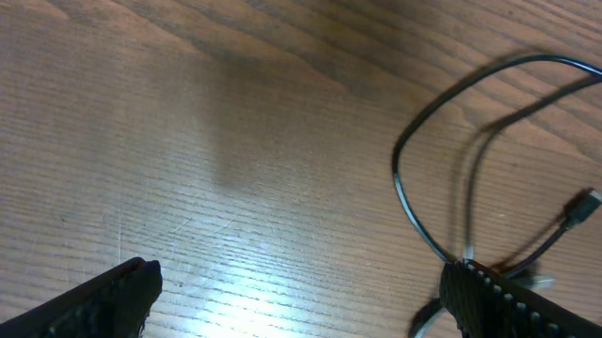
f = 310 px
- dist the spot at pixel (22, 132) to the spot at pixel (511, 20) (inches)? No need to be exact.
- 12 in
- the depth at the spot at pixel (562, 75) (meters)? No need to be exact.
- 0.21 m
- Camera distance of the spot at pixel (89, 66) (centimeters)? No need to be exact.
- 17 cm
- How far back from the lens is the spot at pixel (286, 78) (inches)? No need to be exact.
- 7 in
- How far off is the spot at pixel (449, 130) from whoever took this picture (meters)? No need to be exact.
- 0.20 m
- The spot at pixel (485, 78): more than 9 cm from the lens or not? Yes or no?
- yes
